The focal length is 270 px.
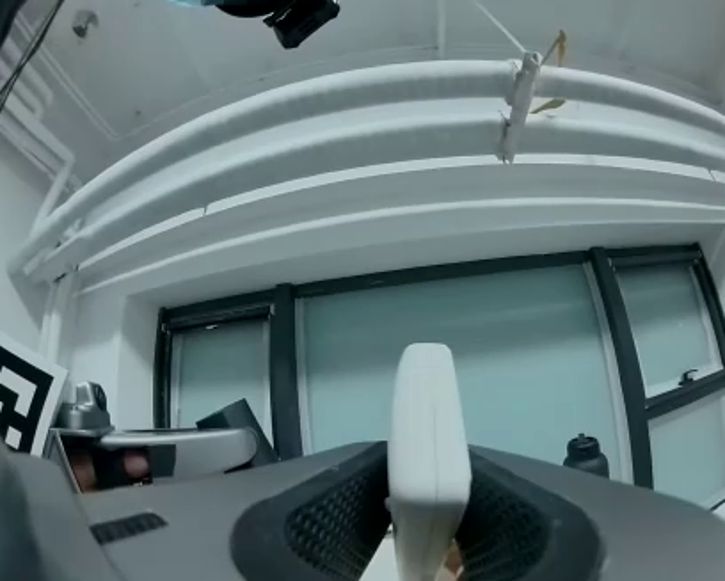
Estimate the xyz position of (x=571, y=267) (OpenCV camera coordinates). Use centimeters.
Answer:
(110.6, -14.5, 116.9)

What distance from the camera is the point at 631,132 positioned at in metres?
0.65

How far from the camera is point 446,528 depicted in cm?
6.8

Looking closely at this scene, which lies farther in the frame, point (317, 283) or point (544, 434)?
point (317, 283)

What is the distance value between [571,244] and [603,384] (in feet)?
2.40

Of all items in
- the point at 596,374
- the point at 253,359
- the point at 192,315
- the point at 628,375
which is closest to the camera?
the point at 628,375

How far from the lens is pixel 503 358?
111.5 centimetres

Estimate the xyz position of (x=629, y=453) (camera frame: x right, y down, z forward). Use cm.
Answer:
(122.8, 77.8, 73.8)

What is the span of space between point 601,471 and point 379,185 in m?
1.28

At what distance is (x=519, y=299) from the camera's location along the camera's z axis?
1.19 m

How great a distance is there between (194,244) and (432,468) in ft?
5.23

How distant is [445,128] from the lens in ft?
2.67

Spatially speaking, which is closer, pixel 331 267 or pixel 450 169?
pixel 450 169

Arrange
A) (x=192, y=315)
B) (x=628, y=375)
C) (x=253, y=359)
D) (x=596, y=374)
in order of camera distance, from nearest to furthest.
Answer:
(x=628, y=375), (x=596, y=374), (x=253, y=359), (x=192, y=315)

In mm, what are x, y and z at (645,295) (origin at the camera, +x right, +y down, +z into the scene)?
(1548, -1, 983)

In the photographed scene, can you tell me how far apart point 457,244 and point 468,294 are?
29.9 cm

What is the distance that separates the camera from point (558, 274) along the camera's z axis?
1.18 m

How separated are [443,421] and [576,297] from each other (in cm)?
148.2

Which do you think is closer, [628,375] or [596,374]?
[628,375]

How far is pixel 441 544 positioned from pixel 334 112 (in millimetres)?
1000

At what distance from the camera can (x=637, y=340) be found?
92.7 centimetres

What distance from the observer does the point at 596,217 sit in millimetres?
890

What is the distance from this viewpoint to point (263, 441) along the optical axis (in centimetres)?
18.8
